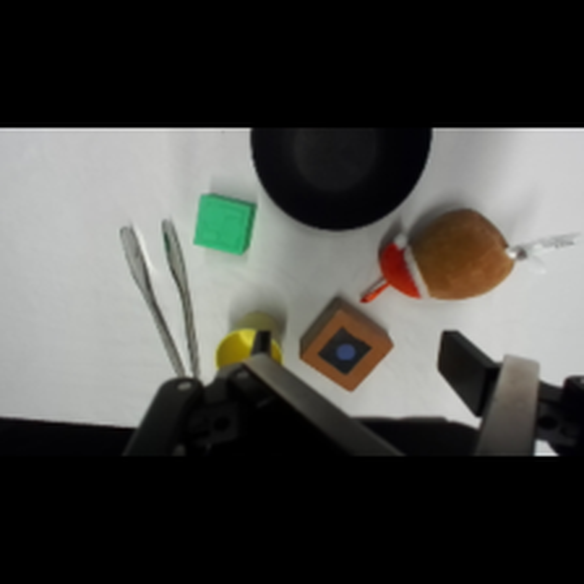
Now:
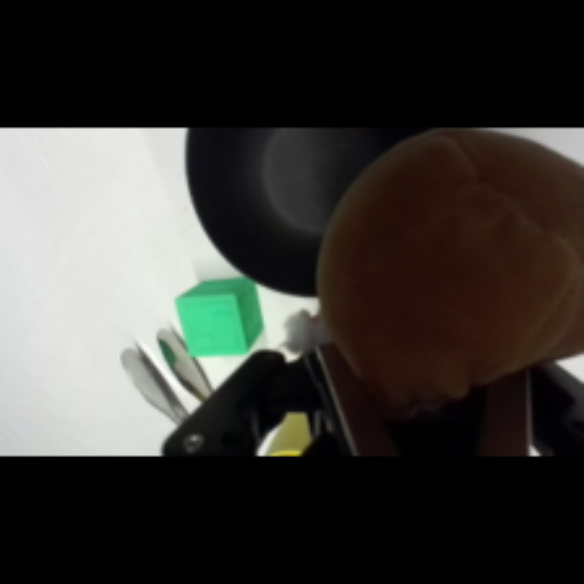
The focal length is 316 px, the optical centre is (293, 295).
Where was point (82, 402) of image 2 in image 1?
[50, 265]
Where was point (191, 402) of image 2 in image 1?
[163, 291]
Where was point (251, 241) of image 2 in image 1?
[273, 174]
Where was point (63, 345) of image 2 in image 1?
[54, 205]
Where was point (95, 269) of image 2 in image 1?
[119, 149]
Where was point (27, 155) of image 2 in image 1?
out of view
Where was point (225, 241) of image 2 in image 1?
[260, 165]
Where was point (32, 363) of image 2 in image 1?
[9, 212]
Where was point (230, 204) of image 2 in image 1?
[268, 142]
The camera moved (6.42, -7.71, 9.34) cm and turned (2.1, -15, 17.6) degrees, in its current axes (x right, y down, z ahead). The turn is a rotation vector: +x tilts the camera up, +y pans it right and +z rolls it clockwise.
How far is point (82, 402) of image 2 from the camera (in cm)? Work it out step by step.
In image 1: (50, 265)
Lens distortion: small
Without the rotation = (50, 265) rotated by (-2.1, 15, -17.6) degrees = (164, 333)
Parallax in x = 164 - 82 = 82 px
Pixels from centre = 164 - 293 = -129 px
Depth = (focal length * move right - pixels from centre * move ahead) / parallax = (316 * 6.42 - (-129) * 9.34) / 82 = (2028.72 - (-1204.86)) / 82 = 3233.58 / 82 = 39.4 cm
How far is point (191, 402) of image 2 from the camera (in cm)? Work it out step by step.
In image 1: (163, 291)
Lens distortion: small
Without the rotation = (163, 291) rotated by (-2.1, 15, -17.6) degrees = (257, 327)
Parallax in y = 327 - 402 = -75 px
Pixels from centre = 327 - 295 = 32 px
Depth = (focal length * move down - pixels from centre * move ahead) / parallax = (316 * (-7.71) - 32 * 9.34) / (-75) = (-2436.36 - 298.88) / (-75) = -2735.24 / (-75) = 36.5 cm
